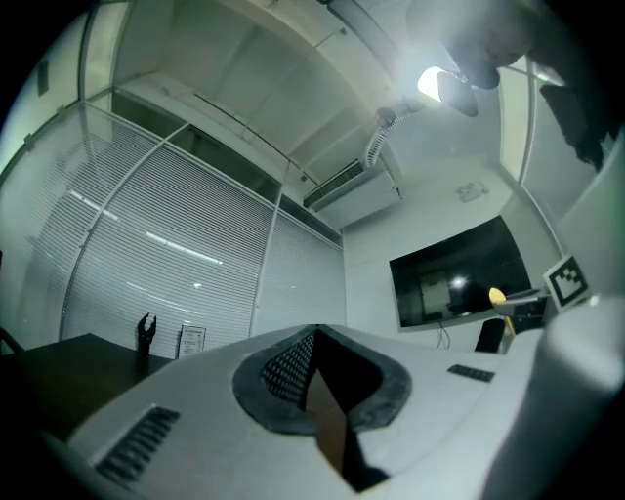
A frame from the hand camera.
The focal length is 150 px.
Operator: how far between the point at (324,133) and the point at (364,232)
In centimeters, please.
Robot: Approximately 155.9 cm
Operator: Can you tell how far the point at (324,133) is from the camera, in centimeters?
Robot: Approximately 168.7 cm
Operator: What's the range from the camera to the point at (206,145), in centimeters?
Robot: Approximately 108.3 cm
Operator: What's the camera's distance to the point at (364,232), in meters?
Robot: Approximately 2.218 m
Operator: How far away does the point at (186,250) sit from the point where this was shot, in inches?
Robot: Approximately 31.6 in
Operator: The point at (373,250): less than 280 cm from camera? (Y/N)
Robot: Y
